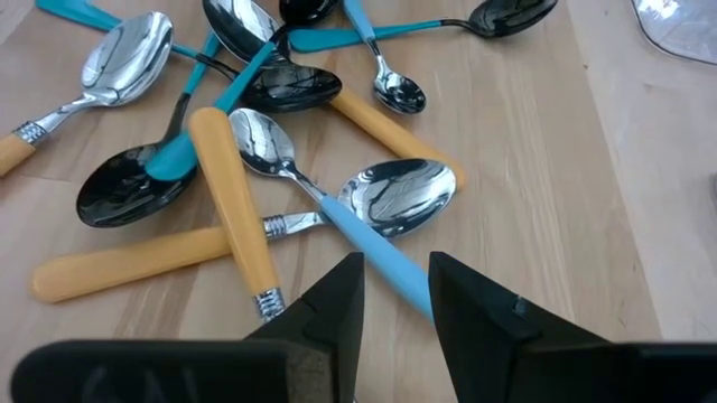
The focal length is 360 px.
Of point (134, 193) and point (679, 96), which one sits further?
point (679, 96)

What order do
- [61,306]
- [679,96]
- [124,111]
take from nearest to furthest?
[61,306] → [124,111] → [679,96]

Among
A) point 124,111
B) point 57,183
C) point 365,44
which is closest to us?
point 57,183

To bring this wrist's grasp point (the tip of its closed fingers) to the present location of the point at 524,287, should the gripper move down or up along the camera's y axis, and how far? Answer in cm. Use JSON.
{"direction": "down", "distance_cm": 2.5}

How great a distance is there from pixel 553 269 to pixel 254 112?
0.592ft

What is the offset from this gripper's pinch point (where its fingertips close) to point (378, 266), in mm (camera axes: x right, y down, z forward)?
(-2, 11, 59)

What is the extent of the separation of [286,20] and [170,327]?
7.78 inches

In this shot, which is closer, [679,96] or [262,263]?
[262,263]

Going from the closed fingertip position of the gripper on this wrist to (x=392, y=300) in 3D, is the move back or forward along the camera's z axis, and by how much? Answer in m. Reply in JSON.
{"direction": "forward", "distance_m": 0.063}

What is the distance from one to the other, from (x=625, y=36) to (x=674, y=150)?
115 mm

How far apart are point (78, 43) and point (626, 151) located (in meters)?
0.350

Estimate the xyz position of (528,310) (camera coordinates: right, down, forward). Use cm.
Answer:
(3.2, 2.1, 6.9)

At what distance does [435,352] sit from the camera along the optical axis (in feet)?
0.541

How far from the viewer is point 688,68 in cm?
29.2

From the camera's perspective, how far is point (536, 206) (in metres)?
0.210

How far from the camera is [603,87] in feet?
0.873

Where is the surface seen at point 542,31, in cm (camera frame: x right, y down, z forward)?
(14.5, -13.5, 28.6)

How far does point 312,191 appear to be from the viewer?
0.606ft

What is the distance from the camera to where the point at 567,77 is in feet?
0.870

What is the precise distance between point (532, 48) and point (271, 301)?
262 mm

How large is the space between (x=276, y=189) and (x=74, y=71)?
0.136 m

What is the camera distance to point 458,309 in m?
0.081

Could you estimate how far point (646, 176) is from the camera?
233mm

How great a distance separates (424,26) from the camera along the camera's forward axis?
0.258m

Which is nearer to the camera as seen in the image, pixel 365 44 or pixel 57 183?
pixel 57 183

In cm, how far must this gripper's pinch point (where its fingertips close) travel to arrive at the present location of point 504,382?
5.1

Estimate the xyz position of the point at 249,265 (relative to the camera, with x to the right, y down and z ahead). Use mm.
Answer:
(-47, 27, 155)
